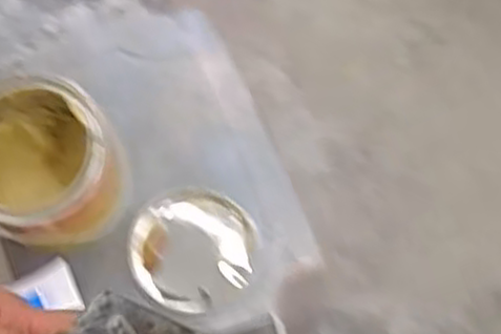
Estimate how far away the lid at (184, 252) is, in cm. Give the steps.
Opposite edges: (126, 246), (258, 246)
True size ≈ 15.4 cm
Size in the image = 258 − 126 = 132 px
Focal length ≈ 790 px
Depth = focal length × true size / size in the image = 790 × 15.4 / 132 = 92.2 cm
